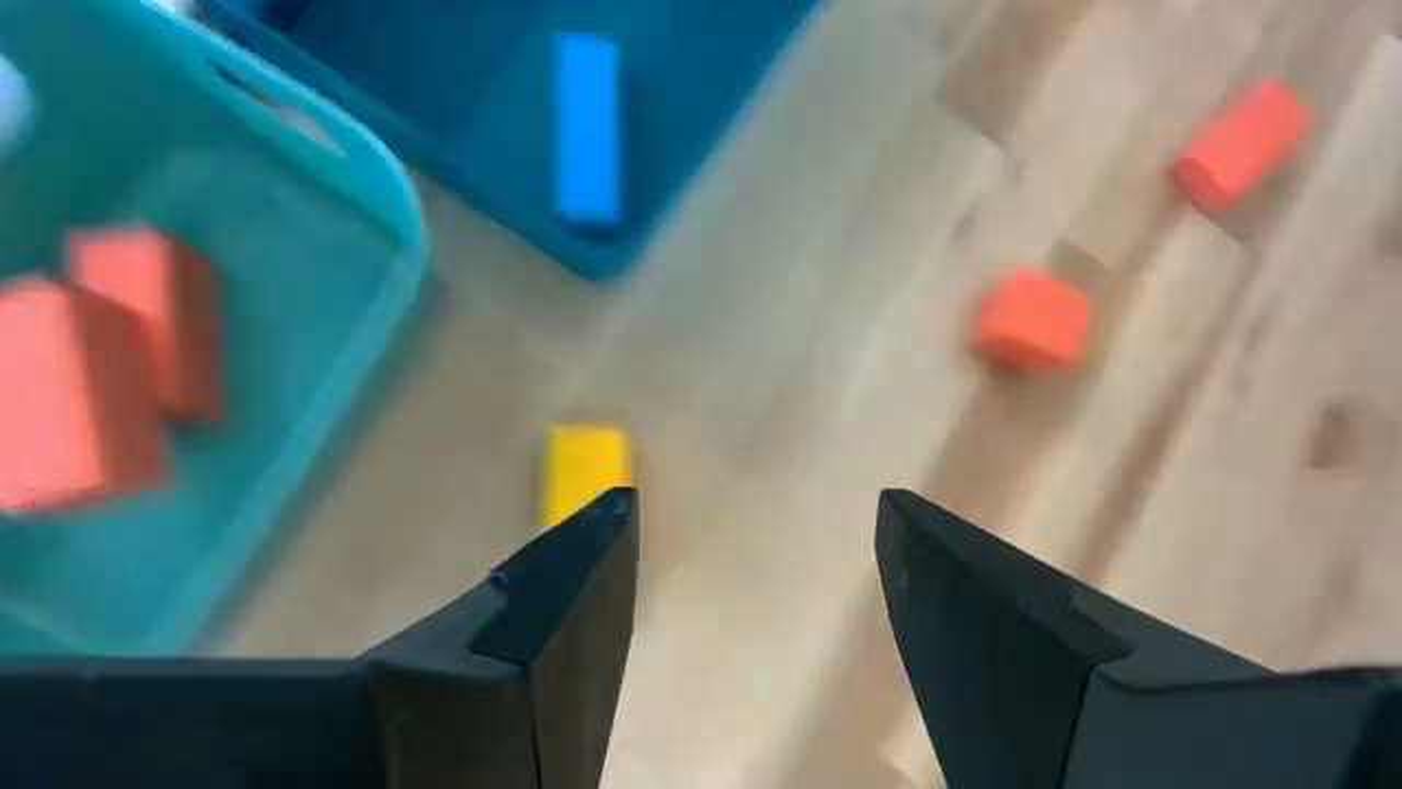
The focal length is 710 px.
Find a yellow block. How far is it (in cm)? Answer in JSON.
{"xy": [585, 470], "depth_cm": 26.0}
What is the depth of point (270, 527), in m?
0.23
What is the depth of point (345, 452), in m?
0.26
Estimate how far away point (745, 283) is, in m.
0.29
